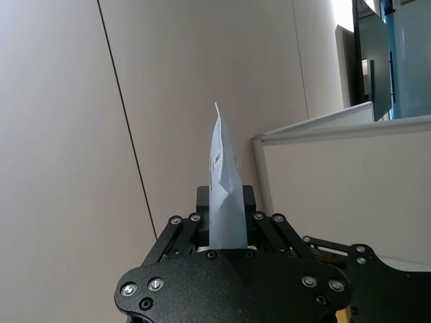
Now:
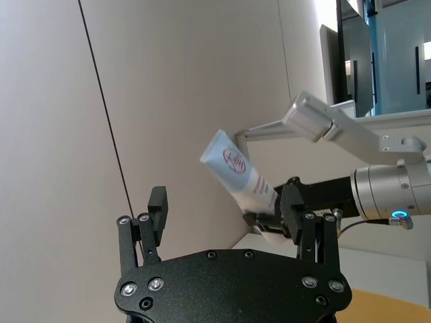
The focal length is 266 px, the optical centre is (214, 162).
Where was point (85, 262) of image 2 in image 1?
[106, 267]
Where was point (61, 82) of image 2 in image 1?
[84, 92]
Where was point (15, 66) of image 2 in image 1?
[42, 78]
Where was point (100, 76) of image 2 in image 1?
[120, 84]
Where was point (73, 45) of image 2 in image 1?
[94, 55]
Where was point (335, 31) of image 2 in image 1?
[351, 31]
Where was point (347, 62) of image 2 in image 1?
[363, 61]
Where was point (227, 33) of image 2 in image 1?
[242, 38]
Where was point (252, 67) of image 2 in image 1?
[268, 71]
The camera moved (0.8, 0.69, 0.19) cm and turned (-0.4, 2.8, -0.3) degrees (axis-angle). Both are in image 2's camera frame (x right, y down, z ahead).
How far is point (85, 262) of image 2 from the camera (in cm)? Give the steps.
Match in image 1: (106, 267)
Lens distortion: small
Without the rotation = (106, 267) rotated by (0.4, -2.8, 0.3) degrees = (90, 266)
Disparity in x = 90 − 85 = 5 px, too small to triangulate
Depth by eye ≈ 41.6 cm
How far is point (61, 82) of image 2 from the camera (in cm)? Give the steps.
Match in image 1: (84, 92)
Lens distortion: small
Without the rotation = (84, 92) rotated by (0.4, -2.8, 0.3) degrees = (68, 87)
Disparity in x = 68 − 61 = 7 px, too small to triangulate
Depth by eye ≈ 36.7 cm
